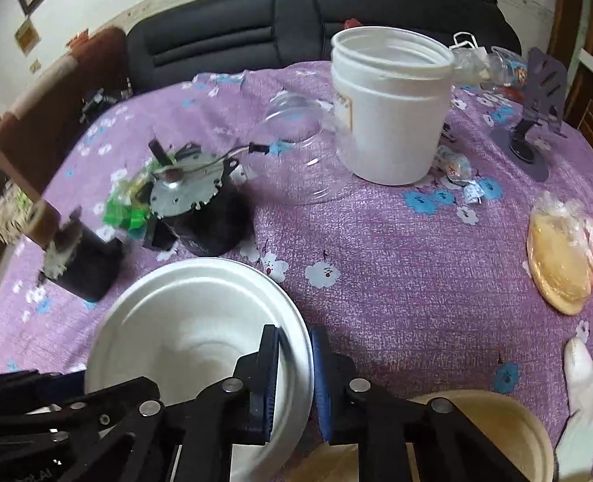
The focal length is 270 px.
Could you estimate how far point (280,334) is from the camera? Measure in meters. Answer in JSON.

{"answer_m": 0.121}

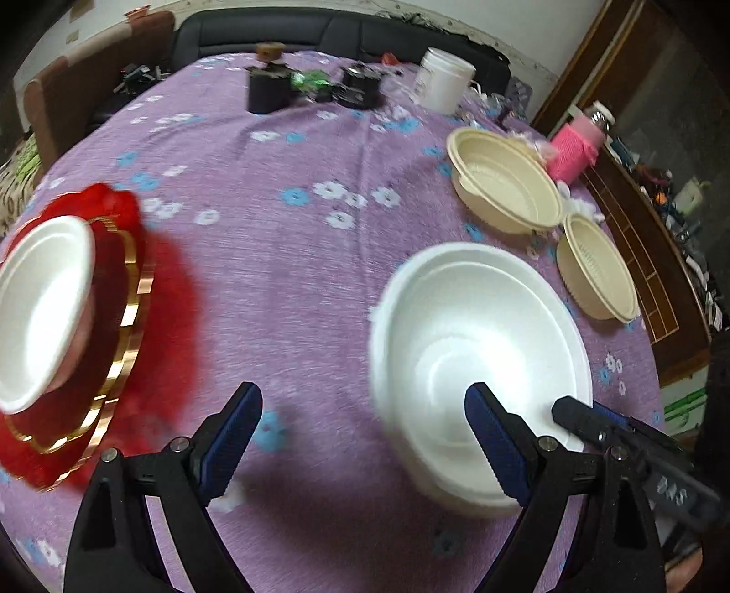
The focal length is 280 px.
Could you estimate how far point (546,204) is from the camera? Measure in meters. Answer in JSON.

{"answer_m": 0.255}

